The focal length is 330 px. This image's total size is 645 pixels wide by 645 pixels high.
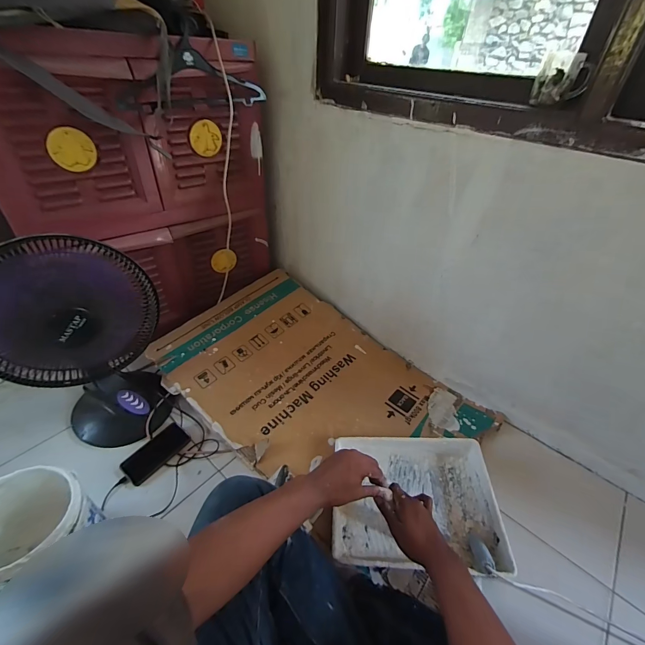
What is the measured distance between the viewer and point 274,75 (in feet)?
3.39

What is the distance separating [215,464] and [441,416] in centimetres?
66.1

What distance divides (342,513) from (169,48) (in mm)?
1158

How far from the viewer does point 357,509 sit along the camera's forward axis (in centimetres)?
76.6

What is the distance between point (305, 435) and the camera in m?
0.93

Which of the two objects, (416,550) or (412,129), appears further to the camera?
(412,129)

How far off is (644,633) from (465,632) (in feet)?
1.68

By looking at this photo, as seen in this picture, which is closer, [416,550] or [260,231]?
[416,550]

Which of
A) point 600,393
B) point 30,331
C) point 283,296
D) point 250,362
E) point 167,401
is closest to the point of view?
point 30,331

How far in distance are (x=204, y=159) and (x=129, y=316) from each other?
515 mm

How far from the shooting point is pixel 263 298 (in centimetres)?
124.7

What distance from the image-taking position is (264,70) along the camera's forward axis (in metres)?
1.05

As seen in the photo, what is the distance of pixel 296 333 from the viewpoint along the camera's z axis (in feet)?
3.86

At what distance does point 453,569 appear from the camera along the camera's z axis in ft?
1.70

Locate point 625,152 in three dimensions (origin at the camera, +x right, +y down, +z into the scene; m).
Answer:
(0.551, -0.309, 0.608)

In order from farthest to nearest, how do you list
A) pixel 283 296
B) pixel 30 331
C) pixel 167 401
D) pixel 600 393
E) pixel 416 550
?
pixel 283 296 > pixel 167 401 > pixel 600 393 > pixel 30 331 > pixel 416 550

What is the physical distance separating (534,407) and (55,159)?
137.8 cm

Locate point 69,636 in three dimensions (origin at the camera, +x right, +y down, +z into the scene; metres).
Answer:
(-0.303, 0.376, 0.400)

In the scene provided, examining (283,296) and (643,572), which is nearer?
(643,572)

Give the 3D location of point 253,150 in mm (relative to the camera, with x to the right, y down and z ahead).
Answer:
(-222, -556, 1079)

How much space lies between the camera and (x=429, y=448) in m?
0.87

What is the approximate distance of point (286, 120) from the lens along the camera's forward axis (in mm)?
1079

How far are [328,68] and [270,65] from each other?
21.8 centimetres
